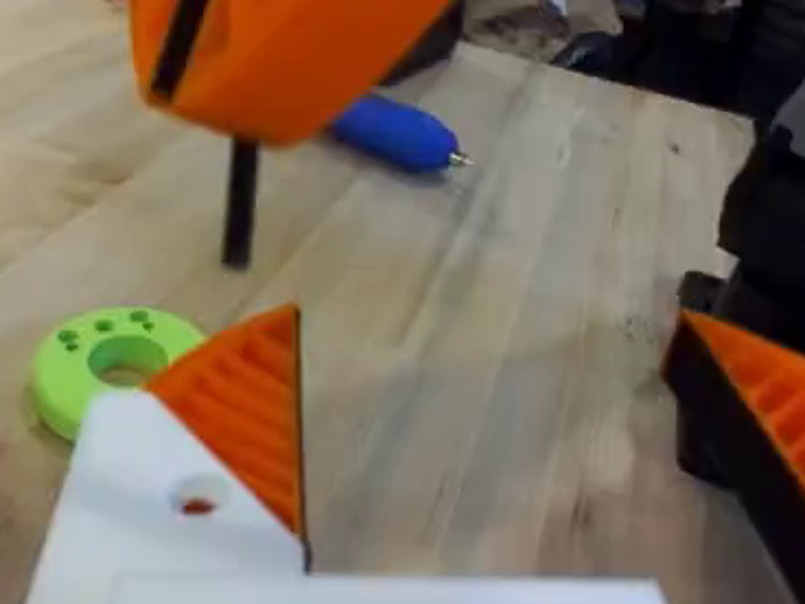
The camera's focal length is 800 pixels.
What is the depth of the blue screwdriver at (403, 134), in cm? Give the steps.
Real size ≈ 4.5 cm
Endpoints: (391, 162), (416, 108)
Apparent size = √((416 - 391)² + (162 - 108)²) = 60 px
Depth = focal length × real size / apparent size = 800 × 4.5 / 60 = 60.0 cm
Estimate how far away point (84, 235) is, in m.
0.503
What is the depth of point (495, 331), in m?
0.482
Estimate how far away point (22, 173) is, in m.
0.552
